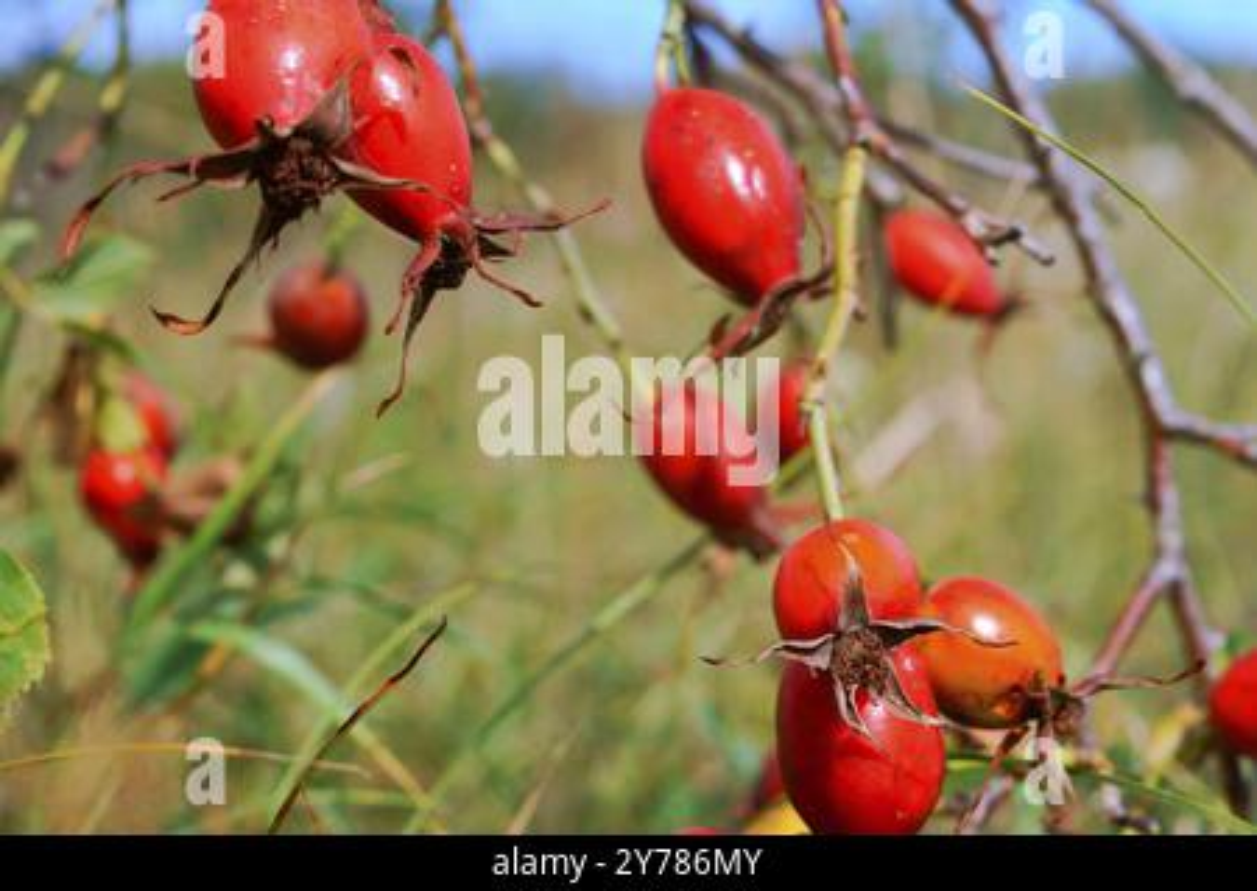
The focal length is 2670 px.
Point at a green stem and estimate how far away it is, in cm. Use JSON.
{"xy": [222, 512], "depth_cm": 35.6}
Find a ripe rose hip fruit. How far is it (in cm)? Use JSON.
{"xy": [724, 191], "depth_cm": 26.7}
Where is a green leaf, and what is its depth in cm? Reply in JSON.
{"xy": [93, 280], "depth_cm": 37.5}
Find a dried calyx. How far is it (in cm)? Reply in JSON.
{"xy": [864, 654], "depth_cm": 23.6}
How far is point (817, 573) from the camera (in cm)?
24.0
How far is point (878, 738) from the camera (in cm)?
23.8
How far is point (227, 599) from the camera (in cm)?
38.6
